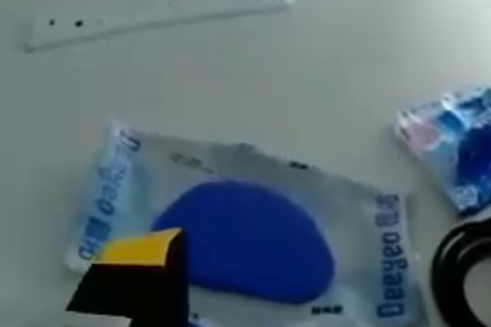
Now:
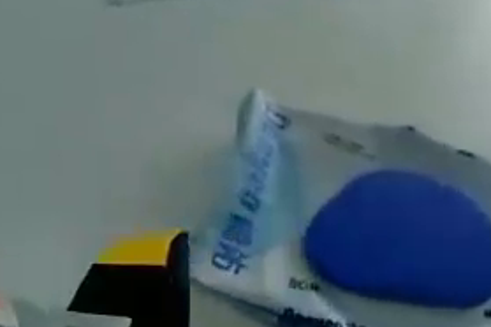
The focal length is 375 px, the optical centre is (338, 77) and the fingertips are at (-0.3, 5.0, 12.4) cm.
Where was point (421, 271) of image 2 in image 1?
[244, 267]
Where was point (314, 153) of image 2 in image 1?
[159, 169]
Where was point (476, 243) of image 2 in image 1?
[301, 244]
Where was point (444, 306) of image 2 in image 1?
[274, 301]
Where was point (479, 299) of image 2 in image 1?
[309, 296]
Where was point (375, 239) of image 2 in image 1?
[204, 239]
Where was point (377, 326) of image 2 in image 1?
[207, 312]
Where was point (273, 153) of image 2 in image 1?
[126, 170]
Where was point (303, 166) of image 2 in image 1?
[151, 180]
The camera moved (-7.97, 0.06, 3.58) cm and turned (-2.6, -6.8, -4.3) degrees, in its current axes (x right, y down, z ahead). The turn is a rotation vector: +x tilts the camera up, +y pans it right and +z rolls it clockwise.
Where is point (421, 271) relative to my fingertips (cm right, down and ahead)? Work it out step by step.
Same point in image 1: (244, 267)
Lens distortion: too large to triangulate
Depth ≈ 16.5 cm
Right of the camera ≈ 4.1 cm
Down from the camera ≈ 9.6 cm
Offset = (right, down, depth) - fingertips = (4.1, 9.6, 16.5) - (-0.3, 5.0, 12.4) = (4.4, 4.6, 4.1) cm
Between the fingers? no
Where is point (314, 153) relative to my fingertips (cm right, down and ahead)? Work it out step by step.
Same point in image 1: (159, 169)
Lens distortion: too large to triangulate
Depth ≈ 19.6 cm
Right of the camera = (x - centre x) * depth / focal length = (314 - 338) * 19.6 / 375 = -1.3 cm
Down from the camera = (y - centre y) * depth / focal length = (153 - 77) * 19.6 / 375 = 4.0 cm
Offset = (right, down, depth) - fingertips = (-1.3, 4.0, 19.6) - (-0.3, 5.0, 12.4) = (-1.0, -1.0, 7.2) cm
Between the fingers? no
